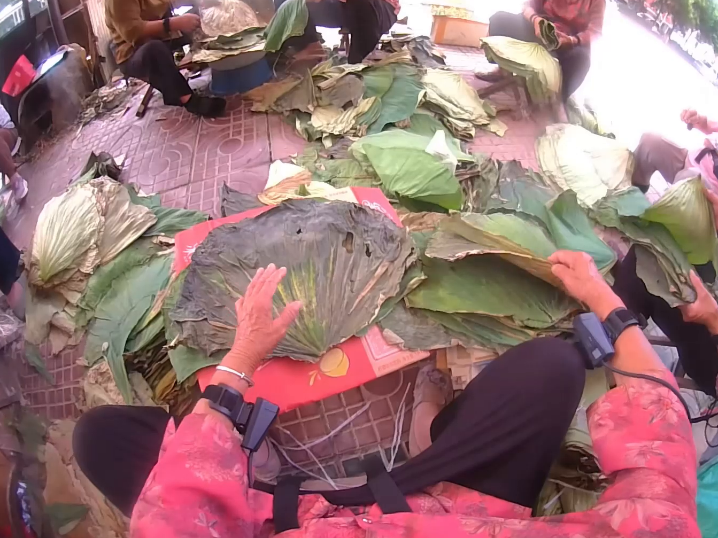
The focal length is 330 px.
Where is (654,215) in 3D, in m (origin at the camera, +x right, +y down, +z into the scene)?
(0.534, -0.106, 0.412)

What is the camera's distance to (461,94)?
121.5 cm

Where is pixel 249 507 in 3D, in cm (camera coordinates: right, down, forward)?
(-13.4, 26.1, 28.1)

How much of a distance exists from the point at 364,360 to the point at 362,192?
37.2 centimetres

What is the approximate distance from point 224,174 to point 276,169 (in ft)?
0.61

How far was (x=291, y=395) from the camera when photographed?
47.8 cm

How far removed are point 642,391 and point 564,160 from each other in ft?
3.62

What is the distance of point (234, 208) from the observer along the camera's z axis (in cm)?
86.4

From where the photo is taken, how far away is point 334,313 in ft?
1.75

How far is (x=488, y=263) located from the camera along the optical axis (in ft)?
2.00

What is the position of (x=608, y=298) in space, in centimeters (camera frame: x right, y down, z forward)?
(33.7, 3.8, 35.0)

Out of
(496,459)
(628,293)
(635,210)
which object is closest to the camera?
(496,459)

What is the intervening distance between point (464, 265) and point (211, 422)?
50.5 centimetres

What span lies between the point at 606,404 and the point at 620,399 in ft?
0.07

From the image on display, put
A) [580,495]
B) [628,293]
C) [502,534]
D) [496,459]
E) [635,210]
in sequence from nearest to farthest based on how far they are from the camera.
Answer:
1. [502,534]
2. [496,459]
3. [580,495]
4. [635,210]
5. [628,293]

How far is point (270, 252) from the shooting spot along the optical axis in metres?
0.57

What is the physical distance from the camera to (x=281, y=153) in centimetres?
106.5

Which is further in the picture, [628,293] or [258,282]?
[628,293]

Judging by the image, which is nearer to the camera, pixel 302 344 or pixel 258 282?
pixel 258 282

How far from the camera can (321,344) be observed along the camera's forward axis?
495 mm

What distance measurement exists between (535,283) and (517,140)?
91.0cm

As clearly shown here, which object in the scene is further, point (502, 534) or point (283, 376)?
point (283, 376)

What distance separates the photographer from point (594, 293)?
1.204 feet
